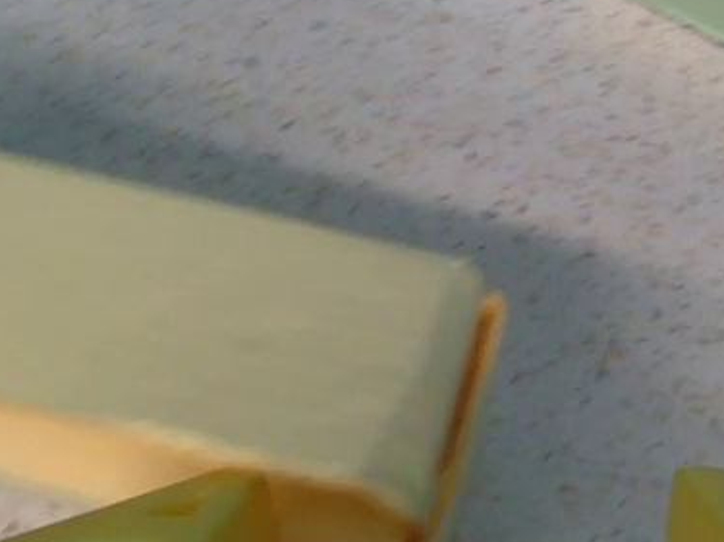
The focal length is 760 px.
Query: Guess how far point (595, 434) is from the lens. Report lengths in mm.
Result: 200
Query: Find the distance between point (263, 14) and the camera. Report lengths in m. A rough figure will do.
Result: 0.27
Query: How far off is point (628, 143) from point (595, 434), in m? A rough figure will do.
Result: 0.09
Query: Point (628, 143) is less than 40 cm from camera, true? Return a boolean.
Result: True
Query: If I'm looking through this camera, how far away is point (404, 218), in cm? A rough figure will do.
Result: 23
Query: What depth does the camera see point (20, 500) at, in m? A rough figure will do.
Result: 0.21
